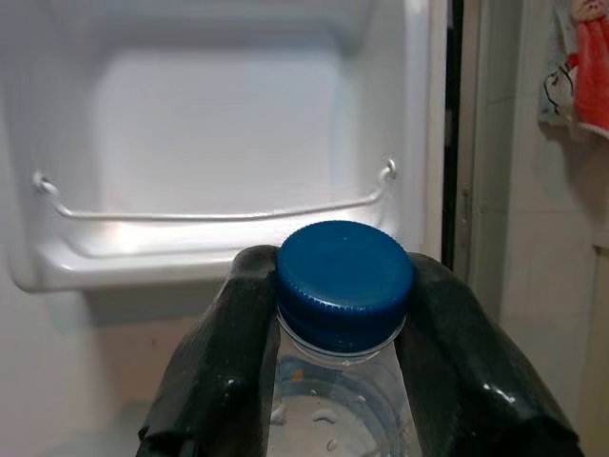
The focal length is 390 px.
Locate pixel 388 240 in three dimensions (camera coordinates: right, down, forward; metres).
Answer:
(0.018, 0.003, 0.088)

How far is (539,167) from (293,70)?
78.6 centimetres

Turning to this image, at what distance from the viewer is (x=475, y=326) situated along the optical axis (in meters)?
0.067

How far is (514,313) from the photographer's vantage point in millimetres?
923

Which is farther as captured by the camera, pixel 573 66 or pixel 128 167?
pixel 573 66

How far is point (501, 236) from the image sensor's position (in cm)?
88.6

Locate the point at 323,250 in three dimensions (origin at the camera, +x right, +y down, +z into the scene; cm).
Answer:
(0.3, 0.5, 8.4)

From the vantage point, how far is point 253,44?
0.743 feet

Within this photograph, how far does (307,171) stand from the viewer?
0.239m

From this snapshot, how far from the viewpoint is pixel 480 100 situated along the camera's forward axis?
867 mm

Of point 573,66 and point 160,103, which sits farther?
point 573,66

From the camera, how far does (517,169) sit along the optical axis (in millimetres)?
835

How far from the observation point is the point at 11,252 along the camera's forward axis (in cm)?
18.7

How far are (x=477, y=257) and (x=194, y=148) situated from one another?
884 mm

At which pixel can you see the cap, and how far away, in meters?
[343,283], 0.076 meters

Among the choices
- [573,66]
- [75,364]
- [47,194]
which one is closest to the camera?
[47,194]

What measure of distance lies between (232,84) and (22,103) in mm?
105
